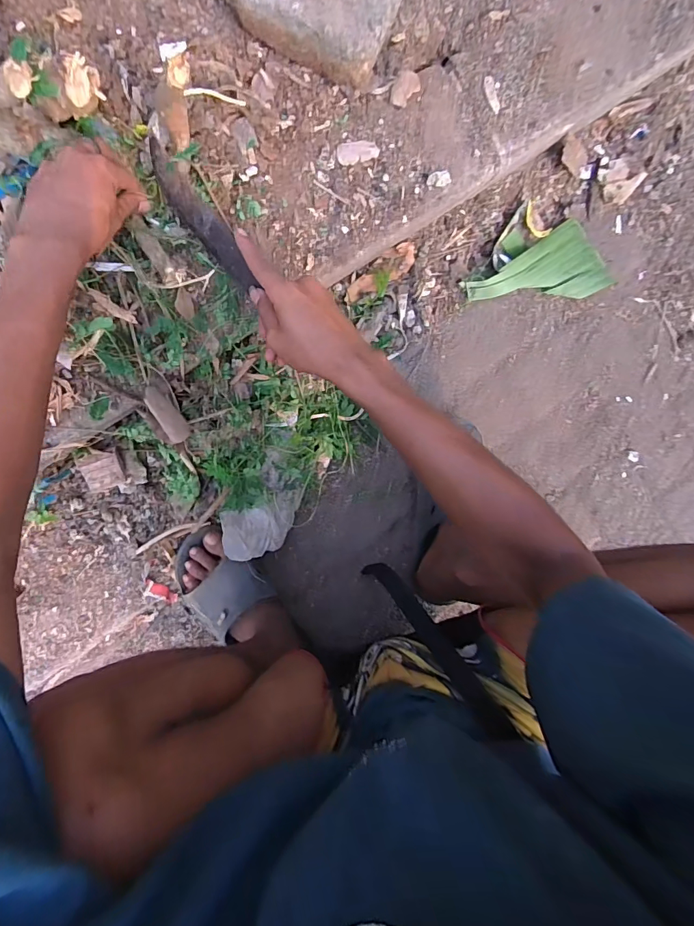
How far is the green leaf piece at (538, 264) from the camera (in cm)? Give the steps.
Endpoints: (468, 301), (584, 230)
Actual span ~ 20.2 cm
Apparent span = sqrt((584 - 468)**2 + (301 - 230)**2) = 136 px
Focal length ~ 430 px
Distance = focal length * actual span / apparent span = 430 * 20.2 / 136 = 63.9 cm
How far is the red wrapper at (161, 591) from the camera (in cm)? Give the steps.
Endpoints: (144, 586), (178, 598)
Actual span ~ 4.9 cm
Apparent span = sqrt((178 - 144)**2 + (598 - 586)**2) = 36 px
Distance = focal length * actual span / apparent span = 430 * 4.9 / 36 = 58.5 cm
